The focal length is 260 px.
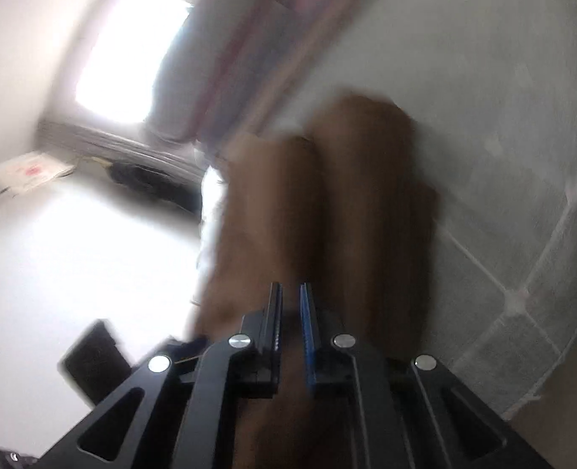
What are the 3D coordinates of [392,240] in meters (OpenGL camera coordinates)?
(0.061, -0.003, -0.146)

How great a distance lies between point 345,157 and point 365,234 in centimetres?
5.4

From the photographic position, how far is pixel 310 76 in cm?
58.5

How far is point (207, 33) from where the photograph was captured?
570 mm

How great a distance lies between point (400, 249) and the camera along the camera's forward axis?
14.7cm

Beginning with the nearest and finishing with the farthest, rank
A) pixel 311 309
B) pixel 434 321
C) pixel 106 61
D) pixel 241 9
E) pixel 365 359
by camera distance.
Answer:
pixel 365 359, pixel 311 309, pixel 434 321, pixel 241 9, pixel 106 61

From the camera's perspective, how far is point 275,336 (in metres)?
0.086

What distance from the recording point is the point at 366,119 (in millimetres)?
168

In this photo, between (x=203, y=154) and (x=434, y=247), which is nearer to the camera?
(x=434, y=247)

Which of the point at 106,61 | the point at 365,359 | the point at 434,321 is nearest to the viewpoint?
the point at 365,359

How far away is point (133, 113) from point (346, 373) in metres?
2.910

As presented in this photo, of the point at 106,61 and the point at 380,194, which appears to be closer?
the point at 380,194

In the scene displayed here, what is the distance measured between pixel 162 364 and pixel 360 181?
0.457ft

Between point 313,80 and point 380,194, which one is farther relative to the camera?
point 313,80

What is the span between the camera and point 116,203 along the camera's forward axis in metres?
2.116

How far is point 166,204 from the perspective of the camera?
8.476 ft

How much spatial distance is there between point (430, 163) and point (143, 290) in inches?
78.62

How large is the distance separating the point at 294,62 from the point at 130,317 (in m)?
1.723

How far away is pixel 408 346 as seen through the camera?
0.130m

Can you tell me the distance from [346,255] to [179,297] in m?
2.000

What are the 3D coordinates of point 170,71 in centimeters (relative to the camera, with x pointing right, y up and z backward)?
(-37.3, 51.3, -64.5)

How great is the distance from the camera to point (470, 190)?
5.26 inches

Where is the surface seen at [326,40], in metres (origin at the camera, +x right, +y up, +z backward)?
(0.104, 0.535, -0.571)
